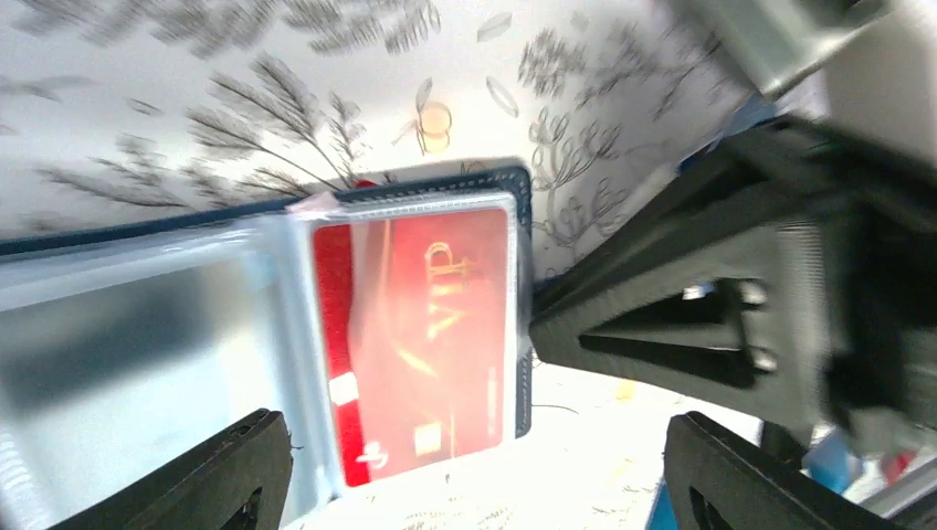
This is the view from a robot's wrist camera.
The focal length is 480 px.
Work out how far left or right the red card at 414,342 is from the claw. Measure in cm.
Left by 1.9 cm.
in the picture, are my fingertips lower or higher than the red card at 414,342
Lower.
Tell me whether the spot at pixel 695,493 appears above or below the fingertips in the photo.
Below.
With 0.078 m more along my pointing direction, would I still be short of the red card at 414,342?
No.
